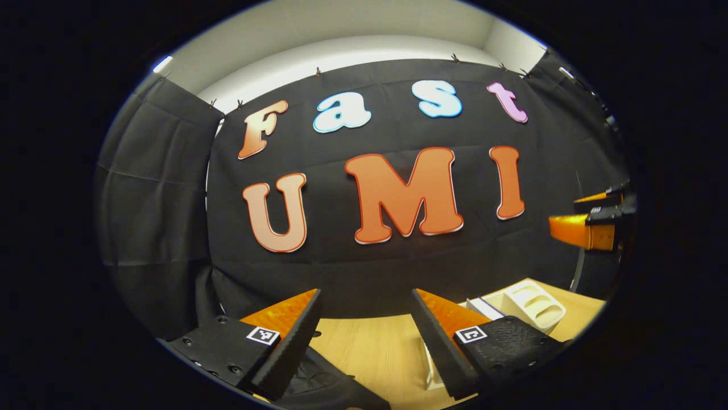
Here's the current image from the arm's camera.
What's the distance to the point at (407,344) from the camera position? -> 41.5 centimeters
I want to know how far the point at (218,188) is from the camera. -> 66.5 centimeters
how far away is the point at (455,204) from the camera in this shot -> 55.6 centimeters
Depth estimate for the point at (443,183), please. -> 55.7 centimeters
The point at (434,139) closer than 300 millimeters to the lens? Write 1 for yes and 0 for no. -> 0
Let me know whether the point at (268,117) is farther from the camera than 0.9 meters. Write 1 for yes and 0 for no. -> 0
